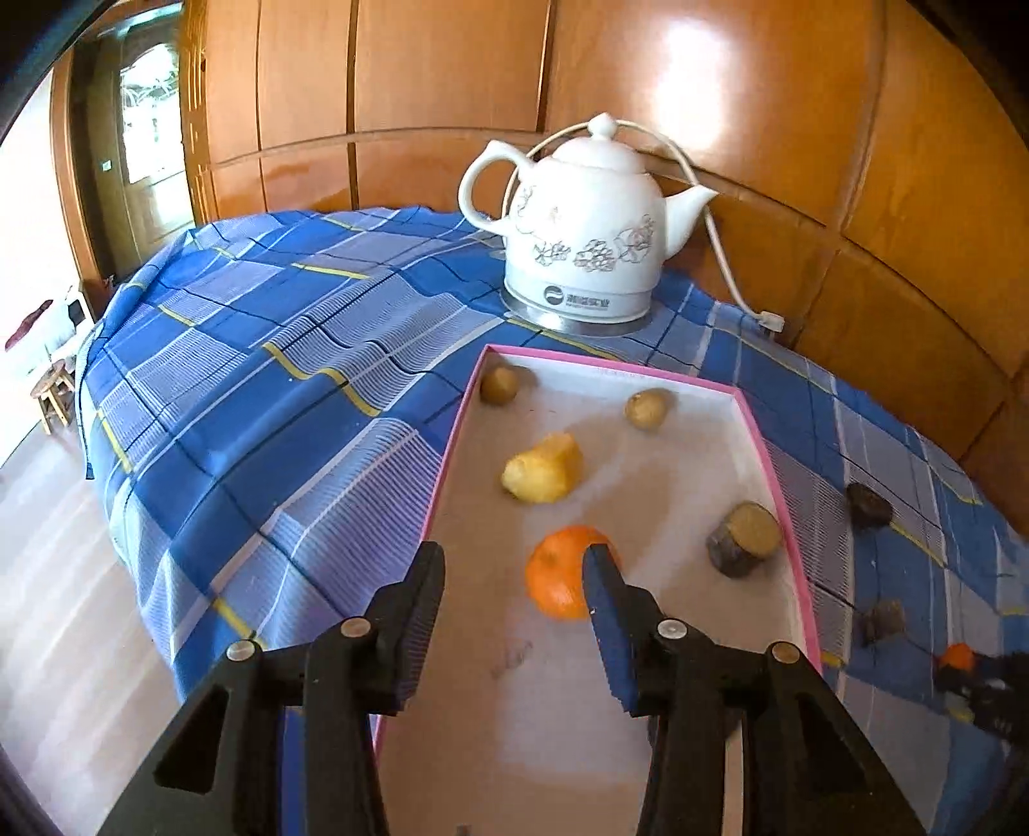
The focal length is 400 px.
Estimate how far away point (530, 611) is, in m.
0.173
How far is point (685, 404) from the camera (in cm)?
26.9
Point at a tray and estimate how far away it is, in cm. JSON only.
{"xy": [512, 738], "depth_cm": 13.2}
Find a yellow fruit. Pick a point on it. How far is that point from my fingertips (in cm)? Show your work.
Where the fingertips would meet: at (510, 551), depth ≈ 13.1 cm
Yellow fruit: at (541, 474), depth ≈ 19.9 cm
Forward = object depth − fingertip depth = 19.9 − 13.1 = 6.8 cm
Right of the fingertips ≈ 1.5 cm
Down from the fingertips ≈ -2.2 cm
Distance = √(forward² + right² + down²) = √(6.8² + 1.5² + (-2.2)²) = 7.3 cm
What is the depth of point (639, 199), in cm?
26.7
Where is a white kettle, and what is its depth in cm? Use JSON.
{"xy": [591, 230], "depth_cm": 27.7}
